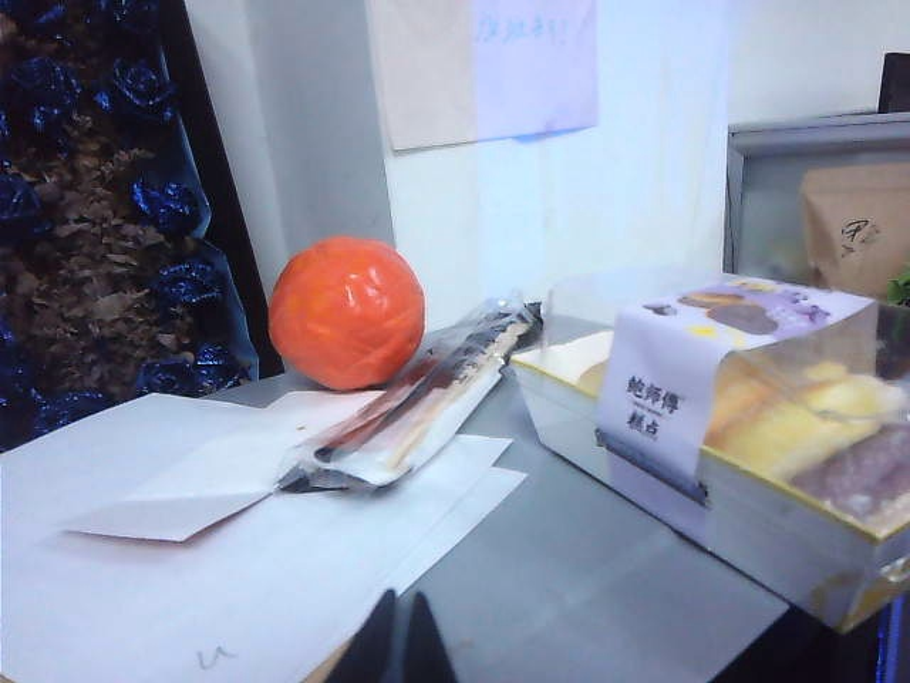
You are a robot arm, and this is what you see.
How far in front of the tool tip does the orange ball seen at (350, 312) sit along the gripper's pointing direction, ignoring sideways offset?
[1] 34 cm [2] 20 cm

[2]

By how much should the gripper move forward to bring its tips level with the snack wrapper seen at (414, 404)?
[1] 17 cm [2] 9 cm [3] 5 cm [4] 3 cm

[1]

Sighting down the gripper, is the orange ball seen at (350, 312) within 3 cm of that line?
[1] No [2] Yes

[1]

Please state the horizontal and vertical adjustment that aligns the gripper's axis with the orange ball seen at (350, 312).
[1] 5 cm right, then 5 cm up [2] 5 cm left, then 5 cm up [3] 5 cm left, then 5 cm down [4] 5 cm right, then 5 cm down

[3]

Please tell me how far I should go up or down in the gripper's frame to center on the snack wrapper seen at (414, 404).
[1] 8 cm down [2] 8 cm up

[1]

